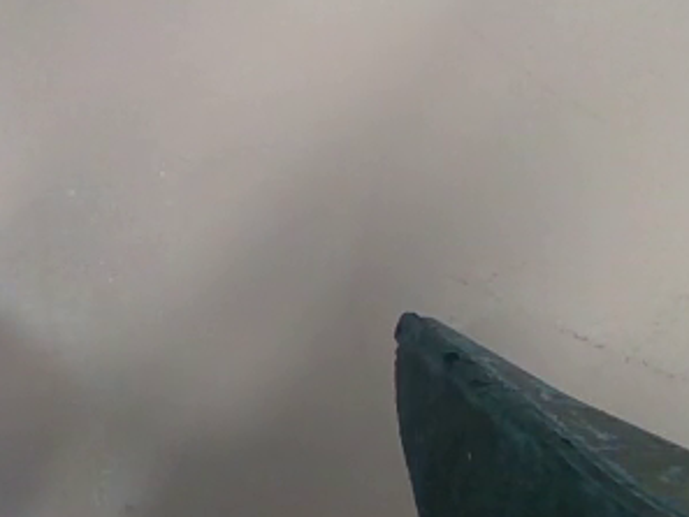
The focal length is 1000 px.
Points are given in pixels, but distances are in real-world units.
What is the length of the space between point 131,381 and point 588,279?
0.283ft

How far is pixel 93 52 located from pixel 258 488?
3.48 inches

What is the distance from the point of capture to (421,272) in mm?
195

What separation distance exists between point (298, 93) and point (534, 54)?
0.046 m

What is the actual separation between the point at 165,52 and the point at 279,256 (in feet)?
0.150

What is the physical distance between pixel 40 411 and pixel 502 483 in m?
0.098

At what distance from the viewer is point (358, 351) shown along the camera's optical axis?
0.191 meters

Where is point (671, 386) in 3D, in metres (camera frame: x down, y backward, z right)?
(0.022, -0.194, 0.057)

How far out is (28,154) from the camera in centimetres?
18.4

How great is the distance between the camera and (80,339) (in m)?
0.179

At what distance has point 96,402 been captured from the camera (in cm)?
17.9

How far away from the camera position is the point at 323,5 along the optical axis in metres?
0.199

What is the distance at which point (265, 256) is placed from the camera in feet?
0.627

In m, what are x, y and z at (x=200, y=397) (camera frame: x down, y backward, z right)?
(0.025, -0.183, -0.027)

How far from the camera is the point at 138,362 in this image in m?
0.181

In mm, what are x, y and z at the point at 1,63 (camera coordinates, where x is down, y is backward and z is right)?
(-38, -187, -67)

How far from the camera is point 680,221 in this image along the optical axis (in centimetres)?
20.0

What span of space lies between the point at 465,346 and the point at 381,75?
82 mm
